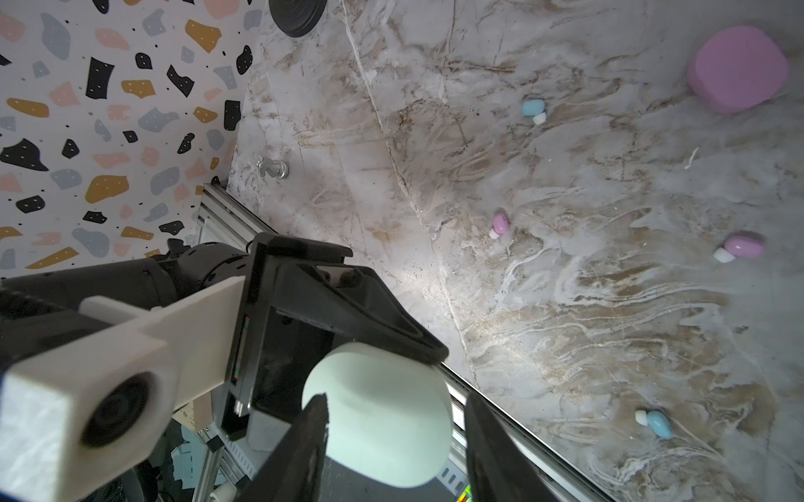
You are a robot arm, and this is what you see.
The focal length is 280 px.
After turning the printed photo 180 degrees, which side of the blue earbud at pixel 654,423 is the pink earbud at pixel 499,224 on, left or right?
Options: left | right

right

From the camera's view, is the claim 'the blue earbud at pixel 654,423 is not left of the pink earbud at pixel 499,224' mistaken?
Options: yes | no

no

